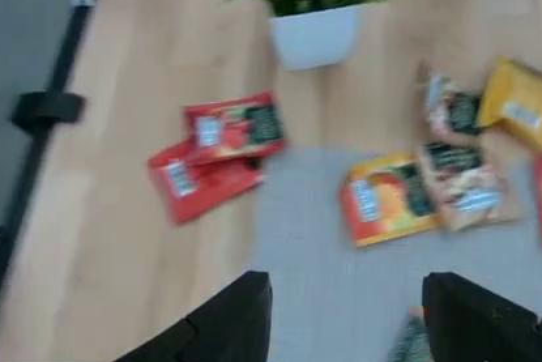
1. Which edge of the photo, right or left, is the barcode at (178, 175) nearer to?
Left.
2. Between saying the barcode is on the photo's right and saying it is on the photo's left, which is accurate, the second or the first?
The second.
